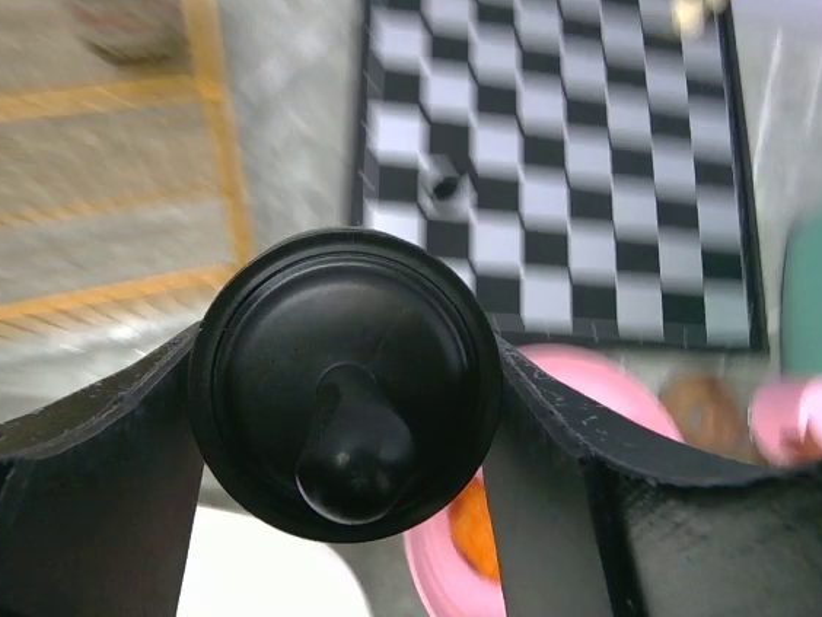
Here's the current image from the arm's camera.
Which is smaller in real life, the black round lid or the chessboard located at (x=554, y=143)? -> black round lid
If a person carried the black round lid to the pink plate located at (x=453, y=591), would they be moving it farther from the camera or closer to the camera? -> farther
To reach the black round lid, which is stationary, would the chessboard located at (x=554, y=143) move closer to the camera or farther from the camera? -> closer
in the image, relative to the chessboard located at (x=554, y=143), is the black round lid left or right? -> left
